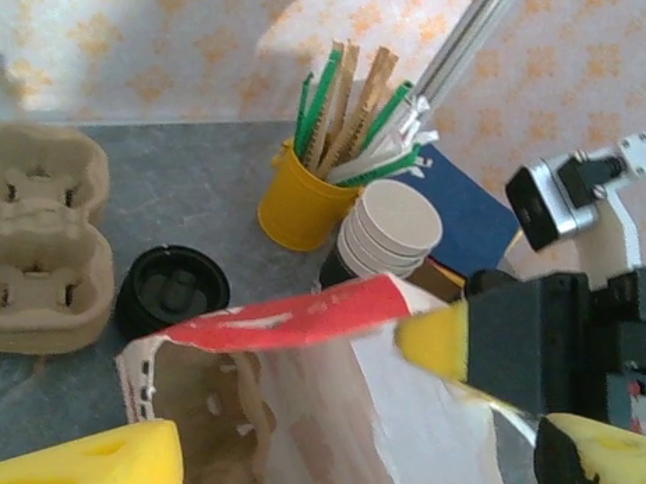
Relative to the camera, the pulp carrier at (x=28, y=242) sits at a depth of 0.455 metres.
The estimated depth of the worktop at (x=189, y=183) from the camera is 0.661 metres.
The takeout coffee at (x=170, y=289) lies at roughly 0.501 metres from the camera.
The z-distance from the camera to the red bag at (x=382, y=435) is 0.235 metres.
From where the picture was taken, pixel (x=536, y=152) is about 0.841 metres away.
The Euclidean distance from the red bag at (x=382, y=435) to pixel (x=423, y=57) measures 0.799 metres.
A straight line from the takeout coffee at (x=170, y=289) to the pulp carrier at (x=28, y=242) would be 0.120 metres long.
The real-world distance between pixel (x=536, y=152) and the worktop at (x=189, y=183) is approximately 0.530 metres.
